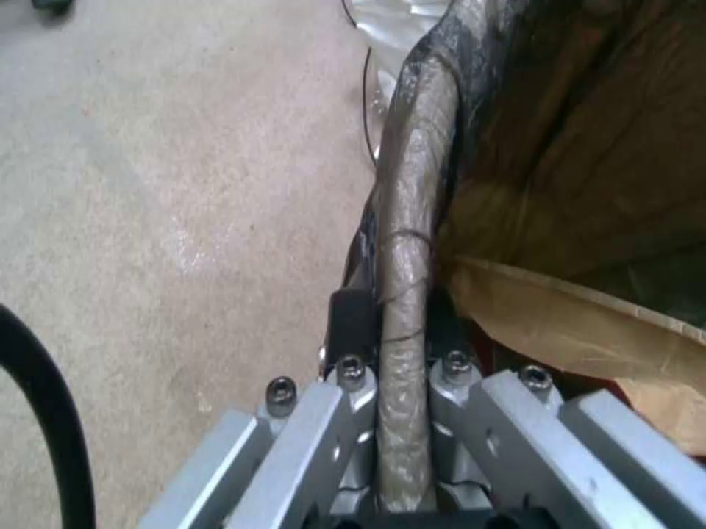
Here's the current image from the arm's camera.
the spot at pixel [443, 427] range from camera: 4 in
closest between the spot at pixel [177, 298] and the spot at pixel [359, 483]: the spot at pixel [359, 483]
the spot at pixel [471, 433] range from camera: 4 in
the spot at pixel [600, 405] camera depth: 3 in
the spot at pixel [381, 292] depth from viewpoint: 5 in
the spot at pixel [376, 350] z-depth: 4 in
